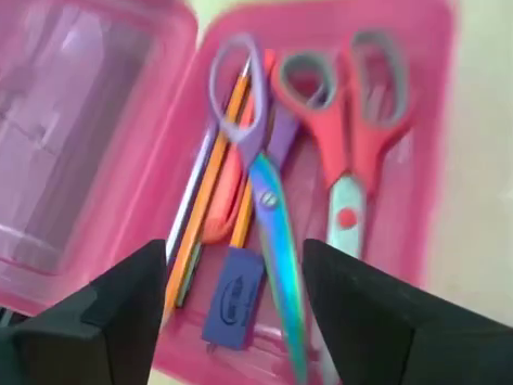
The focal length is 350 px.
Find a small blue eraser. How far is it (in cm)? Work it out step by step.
Location: (231, 312)
Edges: (223, 345), (250, 250)
Apparent size = sqrt((250 - 223)**2 + (345 - 250)**2) = 99 px
True size ~ 4.9 cm
Distance = focal length * true size / apparent size = 350 * 4.9 / 99 = 17.3 cm
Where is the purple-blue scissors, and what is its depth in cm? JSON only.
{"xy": [263, 161], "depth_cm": 19.7}
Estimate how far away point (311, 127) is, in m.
0.19
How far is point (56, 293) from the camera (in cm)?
19.0
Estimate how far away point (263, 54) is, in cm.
23.1
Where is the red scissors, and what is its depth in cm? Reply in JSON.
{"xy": [355, 142], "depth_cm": 18.3}
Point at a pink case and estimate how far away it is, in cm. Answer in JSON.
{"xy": [22, 179], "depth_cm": 23.3}
